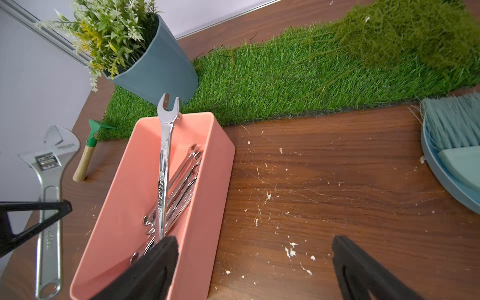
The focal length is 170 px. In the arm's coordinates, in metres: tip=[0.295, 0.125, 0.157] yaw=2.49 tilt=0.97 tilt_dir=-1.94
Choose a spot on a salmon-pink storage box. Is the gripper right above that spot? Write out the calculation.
Salmon-pink storage box: pixel (207, 182)
Where the gripper would land: (287, 242)
Gap right in the image ≈ -0.083 m
Gap up in the image ≈ 0.065 m
Image right, in the arm's axes = (cos(yaw), sin(yaw)) = (cos(2.49), sin(2.49)) = (-0.795, 0.606)
Image up, in the arm's axes = (-sin(yaw), cos(yaw)) = (-0.606, -0.795)
Move = gap right × image right + gap up × image up = -0.083 × (-0.795, 0.606) + 0.065 × (-0.606, -0.795) = (0.027, -0.102) m
Goal = tip + move = (0.295, 0.125) + (0.027, -0.102) = (0.322, 0.023) m
Length of the move = √(0.027² + (-0.102)²) = 0.106 m
Lined up (within 0.02 m)? 0.106 ≥ 0.02, so no
